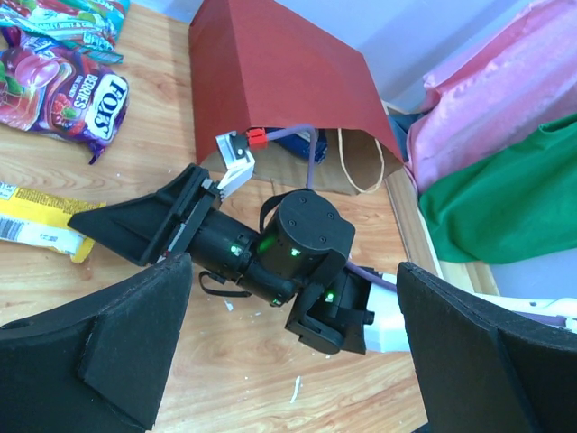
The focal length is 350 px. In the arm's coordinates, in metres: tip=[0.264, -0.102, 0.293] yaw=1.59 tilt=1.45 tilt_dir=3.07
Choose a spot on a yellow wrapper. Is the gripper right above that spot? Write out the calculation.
Yellow wrapper: pixel (34, 216)
Where the gripper would land: (127, 356)
Offset right in the picture ~ -0.118 m
Offset up in the picture ~ 0.106 m
Picture right, in the arm's axes = (cos(yaw), sin(yaw)) = (cos(1.59), sin(1.59)) = (-0.019, 1.000)
Picture up, in the arm's axes = (-sin(yaw), cos(yaw)) = (-1.000, -0.019)
Move = offset right * picture right + offset up * picture up = -0.118 * (-0.019, 1.000) + 0.106 * (-1.000, -0.019) = (-0.104, -0.120) m
Goal = tip + move = (0.264, -0.102) + (-0.104, -0.120) = (0.160, -0.222) m
Distance to move = sqrt((-0.104)**2 + (-0.120)**2) = 0.159 m
Lined up (within 0.02 m)? 0.159 >= 0.02, so no
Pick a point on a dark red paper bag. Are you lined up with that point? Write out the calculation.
Dark red paper bag: pixel (267, 68)
Where the gripper would land: (127, 356)
Offset right in the picture ~ 0.056 m
Offset up in the picture ~ 0.353 m
Picture right, in the arm's axes = (cos(yaw), sin(yaw)) = (cos(1.59), sin(1.59)) = (-0.019, 1.000)
Picture up, in the arm's axes = (-sin(yaw), cos(yaw)) = (-1.000, -0.019)
Move = offset right * picture right + offset up * picture up = 0.056 * (-0.019, 1.000) + 0.353 * (-1.000, -0.019) = (-0.354, 0.049) m
Goal = tip + move = (0.264, -0.102) + (-0.354, 0.049) = (-0.090, -0.053) m
Distance to move = sqrt((-0.354)**2 + 0.049**2) = 0.357 m
Lined up (within 0.02 m)? 0.357 >= 0.02, so no
